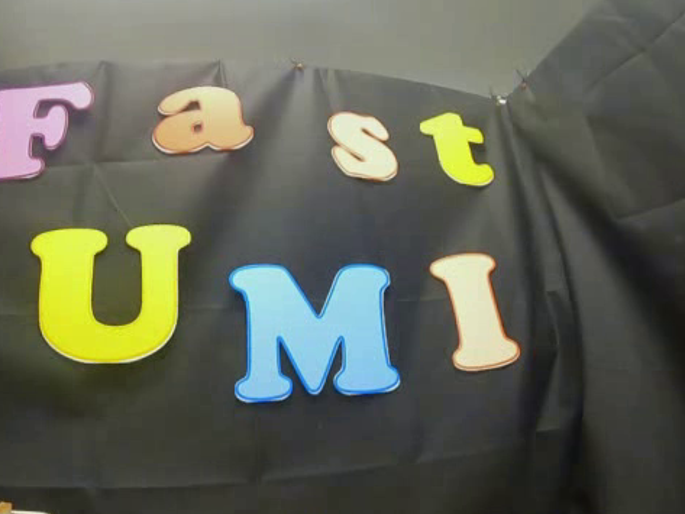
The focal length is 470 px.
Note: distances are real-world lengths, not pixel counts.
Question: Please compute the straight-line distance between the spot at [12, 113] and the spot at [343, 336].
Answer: Close to 0.980m.

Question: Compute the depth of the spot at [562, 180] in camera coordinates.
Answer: It's roughly 1.243m from the lens.

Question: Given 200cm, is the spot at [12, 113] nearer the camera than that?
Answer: yes

